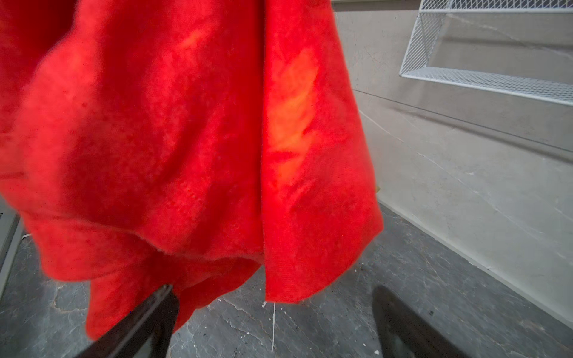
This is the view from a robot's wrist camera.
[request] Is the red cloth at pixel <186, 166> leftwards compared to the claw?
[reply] yes
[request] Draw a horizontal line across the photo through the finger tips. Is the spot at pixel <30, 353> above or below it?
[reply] below
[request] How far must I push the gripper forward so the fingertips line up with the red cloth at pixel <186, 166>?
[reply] 1 centimeter
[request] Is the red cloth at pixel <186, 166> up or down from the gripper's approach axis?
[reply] up
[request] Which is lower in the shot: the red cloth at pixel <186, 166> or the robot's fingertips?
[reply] the robot's fingertips
